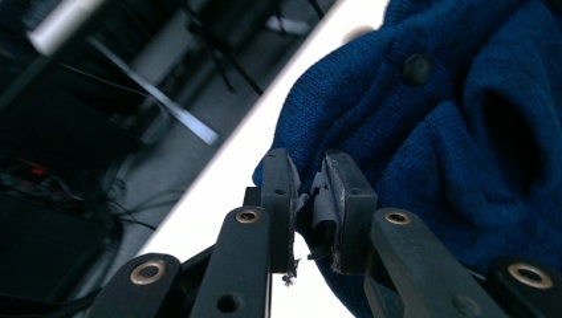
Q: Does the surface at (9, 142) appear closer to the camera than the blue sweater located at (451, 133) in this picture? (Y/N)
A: N.
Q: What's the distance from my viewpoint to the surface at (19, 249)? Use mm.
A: 1170 mm.
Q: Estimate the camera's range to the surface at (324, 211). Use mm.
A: 87 mm.
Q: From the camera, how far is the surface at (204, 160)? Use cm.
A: 147.3 cm.
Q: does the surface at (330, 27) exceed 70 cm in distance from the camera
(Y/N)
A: N.
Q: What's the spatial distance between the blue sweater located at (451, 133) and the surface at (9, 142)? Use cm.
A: 202.1 cm.
